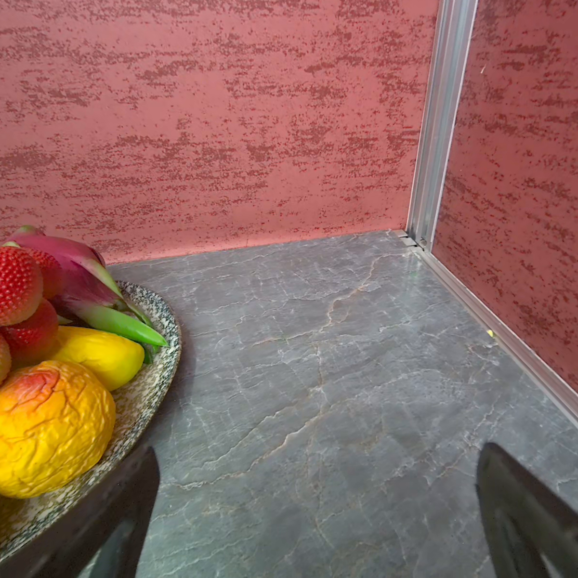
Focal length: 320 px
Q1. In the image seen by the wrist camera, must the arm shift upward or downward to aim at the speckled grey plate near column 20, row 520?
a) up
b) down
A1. b

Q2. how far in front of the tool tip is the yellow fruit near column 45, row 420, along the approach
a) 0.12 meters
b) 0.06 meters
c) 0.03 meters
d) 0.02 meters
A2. b

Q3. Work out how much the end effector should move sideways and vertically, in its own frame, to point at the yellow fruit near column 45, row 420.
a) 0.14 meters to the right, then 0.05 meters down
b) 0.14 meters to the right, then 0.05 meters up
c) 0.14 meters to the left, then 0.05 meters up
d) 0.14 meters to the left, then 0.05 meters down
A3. d

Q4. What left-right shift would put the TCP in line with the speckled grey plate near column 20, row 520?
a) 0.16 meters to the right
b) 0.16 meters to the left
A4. b

